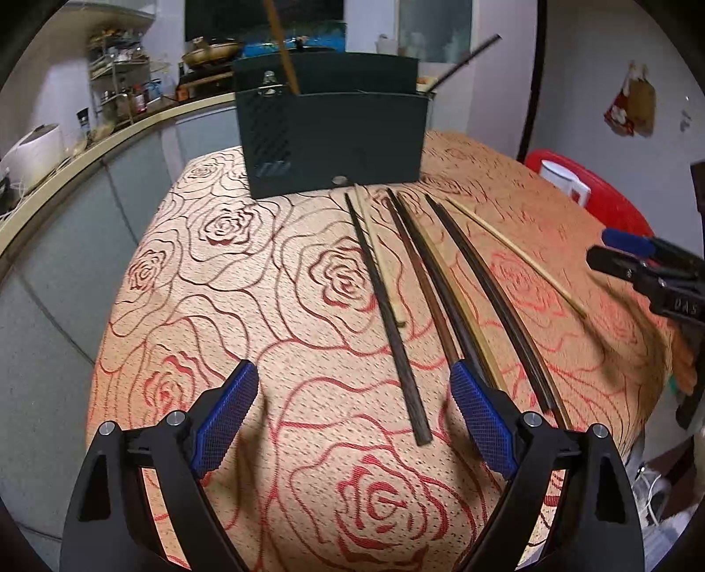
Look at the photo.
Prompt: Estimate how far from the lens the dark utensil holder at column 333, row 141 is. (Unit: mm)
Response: approximately 259 mm

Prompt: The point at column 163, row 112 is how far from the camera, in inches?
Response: approximately 28 in

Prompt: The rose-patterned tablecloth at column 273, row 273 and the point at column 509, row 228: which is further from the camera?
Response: the point at column 509, row 228

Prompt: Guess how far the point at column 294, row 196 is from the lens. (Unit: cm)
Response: approximately 29 cm

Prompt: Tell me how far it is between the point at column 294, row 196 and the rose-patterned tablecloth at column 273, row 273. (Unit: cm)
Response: approximately 13 cm

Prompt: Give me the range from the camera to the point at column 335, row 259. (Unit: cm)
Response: approximately 21 cm

